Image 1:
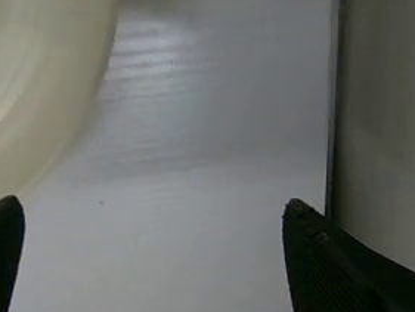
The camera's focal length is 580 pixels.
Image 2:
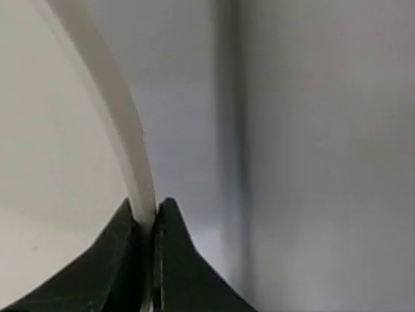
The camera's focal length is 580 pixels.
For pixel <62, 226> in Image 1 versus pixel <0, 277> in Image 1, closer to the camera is pixel <0, 277> in Image 1.
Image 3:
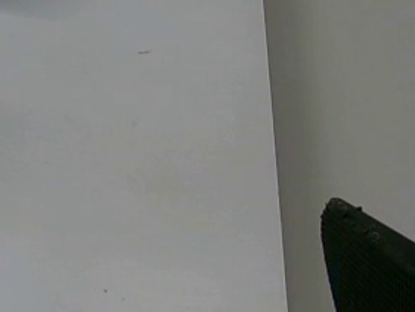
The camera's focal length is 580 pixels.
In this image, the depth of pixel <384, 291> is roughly 10.8 centimetres.
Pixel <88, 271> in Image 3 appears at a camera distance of 36.2 centimetres.
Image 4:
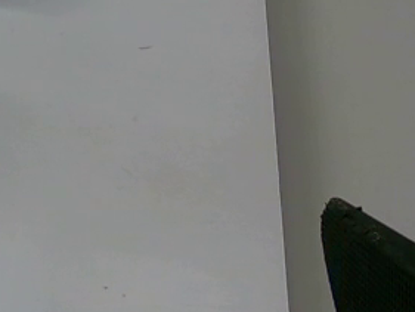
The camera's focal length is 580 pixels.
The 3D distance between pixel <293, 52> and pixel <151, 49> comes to 14.0 centimetres.
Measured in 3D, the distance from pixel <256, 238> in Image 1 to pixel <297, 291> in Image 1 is 12.1 centimetres.
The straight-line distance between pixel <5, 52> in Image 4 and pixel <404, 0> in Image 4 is 27.4 centimetres.
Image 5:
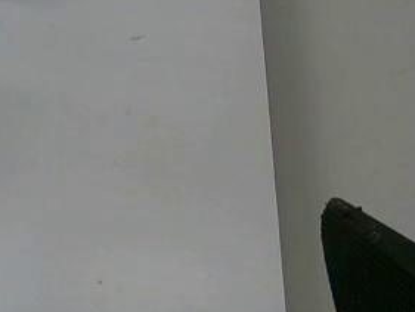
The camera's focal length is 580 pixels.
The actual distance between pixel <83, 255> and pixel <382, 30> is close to 25.4 centimetres.
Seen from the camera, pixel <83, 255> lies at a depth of 35.8 centimetres.
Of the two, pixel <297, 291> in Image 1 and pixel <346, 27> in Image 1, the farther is pixel <346, 27> in Image 1.
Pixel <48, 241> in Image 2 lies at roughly 17.4 centimetres from the camera.
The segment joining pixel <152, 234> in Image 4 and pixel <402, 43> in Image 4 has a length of 21.5 centimetres.
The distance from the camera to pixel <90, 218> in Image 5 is 36.6 centimetres.
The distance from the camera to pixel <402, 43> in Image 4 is 40.4 centimetres.
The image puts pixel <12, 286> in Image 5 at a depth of 33.2 centimetres.
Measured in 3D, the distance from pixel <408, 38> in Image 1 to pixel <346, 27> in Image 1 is 2.9 centimetres.
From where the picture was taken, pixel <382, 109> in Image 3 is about 41.4 centimetres away.
